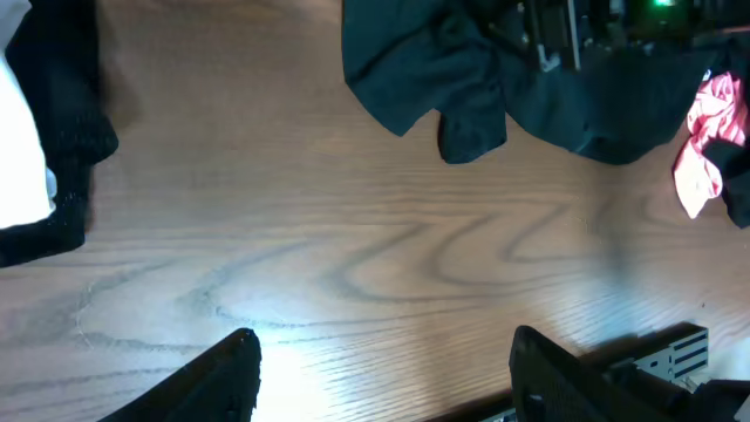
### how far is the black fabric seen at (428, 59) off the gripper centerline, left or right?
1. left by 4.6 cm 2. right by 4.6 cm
2.

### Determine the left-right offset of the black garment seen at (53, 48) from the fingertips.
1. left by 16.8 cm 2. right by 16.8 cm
1.

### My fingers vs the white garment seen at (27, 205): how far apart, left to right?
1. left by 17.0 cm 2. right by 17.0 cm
1.

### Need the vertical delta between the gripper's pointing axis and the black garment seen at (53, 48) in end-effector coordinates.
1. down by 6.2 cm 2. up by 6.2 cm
2.

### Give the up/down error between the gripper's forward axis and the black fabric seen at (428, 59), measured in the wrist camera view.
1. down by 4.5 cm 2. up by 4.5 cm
2.

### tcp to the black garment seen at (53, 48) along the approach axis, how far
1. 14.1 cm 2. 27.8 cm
1.

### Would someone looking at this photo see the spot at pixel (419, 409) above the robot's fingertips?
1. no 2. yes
1.

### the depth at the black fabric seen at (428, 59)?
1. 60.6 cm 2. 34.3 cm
2.

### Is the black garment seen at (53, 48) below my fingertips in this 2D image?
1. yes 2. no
2.

